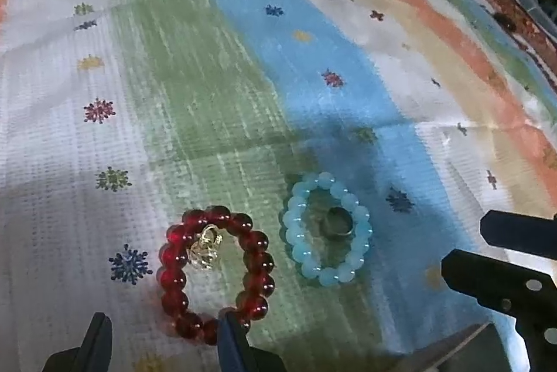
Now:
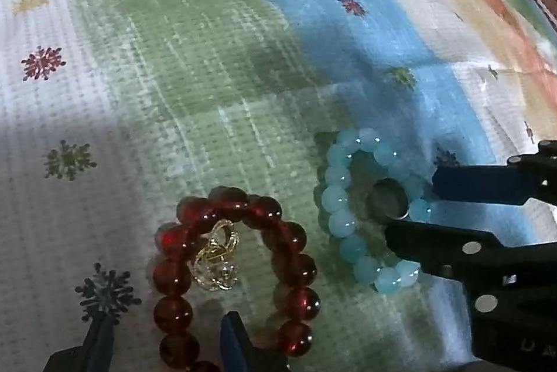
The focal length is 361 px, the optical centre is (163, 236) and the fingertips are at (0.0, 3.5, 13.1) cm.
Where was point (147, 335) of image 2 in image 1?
[154, 293]
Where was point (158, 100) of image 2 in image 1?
[177, 146]
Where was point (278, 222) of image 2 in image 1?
[249, 230]
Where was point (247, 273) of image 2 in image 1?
[226, 262]
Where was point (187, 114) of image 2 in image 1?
[195, 157]
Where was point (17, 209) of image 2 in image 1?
[75, 205]
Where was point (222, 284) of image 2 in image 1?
[207, 265]
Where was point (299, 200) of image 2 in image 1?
[268, 219]
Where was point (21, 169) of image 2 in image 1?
[80, 181]
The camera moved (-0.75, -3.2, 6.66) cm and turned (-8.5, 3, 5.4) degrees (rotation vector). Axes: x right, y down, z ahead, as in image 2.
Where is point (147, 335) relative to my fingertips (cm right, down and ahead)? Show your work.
In image 1: (154, 293)
Lens distortion: small
With the camera's turn undone = (154, 293) rotated by (8.5, -3, -5.4) degrees = (138, 241)
Shift in y = 241 - 335 = -94 px
Pixels from centre = 241 - 236 = 5 px
Depth = (focal length · move down - pixels from centre · move ahead) / shift = (361 · (-3.2) - 5 · 6.66) / (-94) = (-1155.2 - 33.3) / (-94) = -1188.5 / (-94) = 12.6 cm
Right of the camera = (x - centre x) · depth / focal length = (147 - 163) · 12.6 / 361 = -0.6 cm
Down from the camera = (y - centre y) · depth / focal length = (335 - 236) · 12.6 / 361 = 3.5 cm
From the fingertips = (right, down, depth) - fingertips = (-0.6, 3.5, 12.6) - (0.0, 3.5, 13.1) = (-0.6, 0.0, -0.5) cm
If I closed now, would that point be between the fingertips? yes
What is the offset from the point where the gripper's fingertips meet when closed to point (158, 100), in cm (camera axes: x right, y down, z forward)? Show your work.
In image 1: (177, 146)
Lens distortion: too large to triangulate
Depth ≈ 15.2 cm
Right of the camera ≈ -0.2 cm
Down from the camera ≈ -6.0 cm
From the fingertips = (right, down, depth) - fingertips = (-0.2, -6.0, 15.2) - (0.0, 3.5, 13.1) = (-0.2, -9.5, 2.1) cm
If I closed now, would that point be between the fingertips? no
